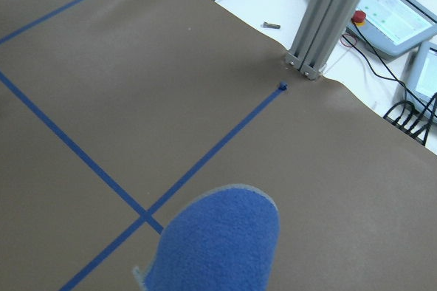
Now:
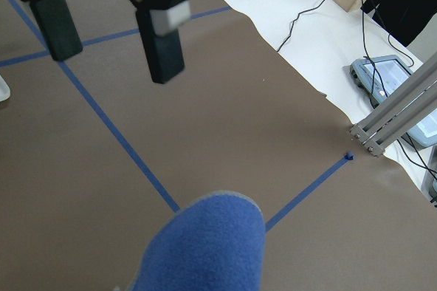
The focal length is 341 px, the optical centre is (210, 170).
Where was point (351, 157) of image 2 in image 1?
[284, 87]
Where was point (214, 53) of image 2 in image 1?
[136, 15]
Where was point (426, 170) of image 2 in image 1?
[397, 82]
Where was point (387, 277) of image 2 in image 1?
[321, 197]
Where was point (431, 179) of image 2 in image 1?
[403, 90]
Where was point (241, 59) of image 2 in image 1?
[165, 14]
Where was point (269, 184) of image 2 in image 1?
[193, 132]
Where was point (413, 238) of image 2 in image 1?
[354, 154]
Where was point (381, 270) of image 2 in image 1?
[313, 192]
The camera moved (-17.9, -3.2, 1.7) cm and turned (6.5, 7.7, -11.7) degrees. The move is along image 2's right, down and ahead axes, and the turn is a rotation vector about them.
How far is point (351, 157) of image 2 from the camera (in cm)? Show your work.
Match in image 1: (284, 87)
Lens distortion: small
With the camera's turn undone = (284, 87) rotated by (-6.5, -7.7, 11.7) degrees = (247, 140)
Disparity in x = 247 - 351 = -104 px
Pixels from centre = 247 - 210 = 37 px
Depth = (focal length * move right - pixels from centre * move ahead) / disparity = (341 * (-17.9) - 37 * 1.7) / (-104) = (-6103.9 - 62.9) / (-104) = -6166.8 / (-104) = 59.3 cm
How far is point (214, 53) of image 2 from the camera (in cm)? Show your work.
Match in image 1: (136, 15)
Lens distortion: small
With the camera's turn undone = (136, 15) rotated by (-6.5, -7.7, 11.7) degrees = (120, 39)
Disparity in x = 120 - 214 = -94 px
Pixels from centre = 120 - 210 = -90 px
Depth = (focal length * move right - pixels from centre * move ahead) / disparity = (341 * (-17.9) - (-90) * 1.7) / (-94) = (-6103.9 - (-153)) / (-94) = -5950.9 / (-94) = 63.3 cm
